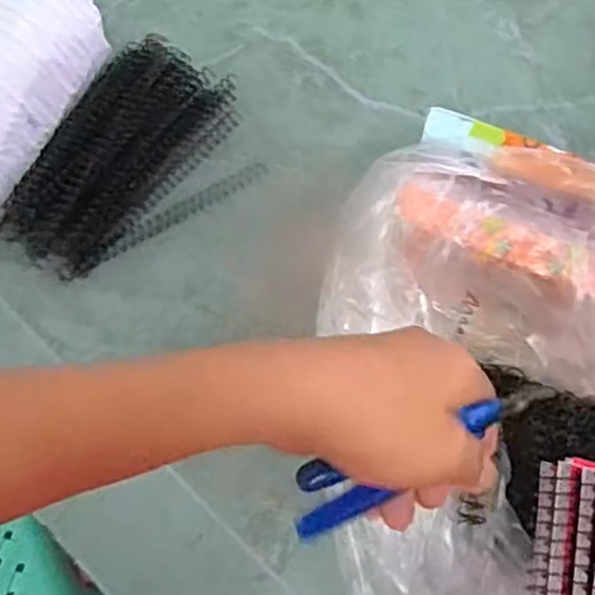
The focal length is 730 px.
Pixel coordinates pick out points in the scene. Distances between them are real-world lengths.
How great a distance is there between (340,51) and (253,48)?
7.1 centimetres

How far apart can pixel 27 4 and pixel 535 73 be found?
0.365 metres

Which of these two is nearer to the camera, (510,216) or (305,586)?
(510,216)

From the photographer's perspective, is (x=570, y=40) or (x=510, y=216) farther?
(x=570, y=40)

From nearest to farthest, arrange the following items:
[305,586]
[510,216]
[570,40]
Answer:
[510,216], [305,586], [570,40]

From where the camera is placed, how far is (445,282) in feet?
1.327

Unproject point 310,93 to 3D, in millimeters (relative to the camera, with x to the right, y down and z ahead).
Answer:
(10, -160, 559)

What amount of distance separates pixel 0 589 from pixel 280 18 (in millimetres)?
547

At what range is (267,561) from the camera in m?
0.463

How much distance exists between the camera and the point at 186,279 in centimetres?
51.8

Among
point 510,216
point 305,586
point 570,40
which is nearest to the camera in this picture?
point 510,216

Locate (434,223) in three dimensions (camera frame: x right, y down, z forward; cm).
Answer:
(7.4, -4.1, 39.0)

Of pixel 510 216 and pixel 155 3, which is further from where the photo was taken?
pixel 155 3

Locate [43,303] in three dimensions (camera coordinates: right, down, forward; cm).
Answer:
(-16.2, -0.2, 52.0)

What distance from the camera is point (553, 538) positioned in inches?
13.24

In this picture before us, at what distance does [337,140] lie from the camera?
1.786 feet

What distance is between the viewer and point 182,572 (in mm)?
465

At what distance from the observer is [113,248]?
529 mm

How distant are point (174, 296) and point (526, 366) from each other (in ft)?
0.766

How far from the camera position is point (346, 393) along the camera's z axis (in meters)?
0.277

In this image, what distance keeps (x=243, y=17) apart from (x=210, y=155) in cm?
13.3

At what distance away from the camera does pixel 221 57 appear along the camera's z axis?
0.575 metres

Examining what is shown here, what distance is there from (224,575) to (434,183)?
0.824ft
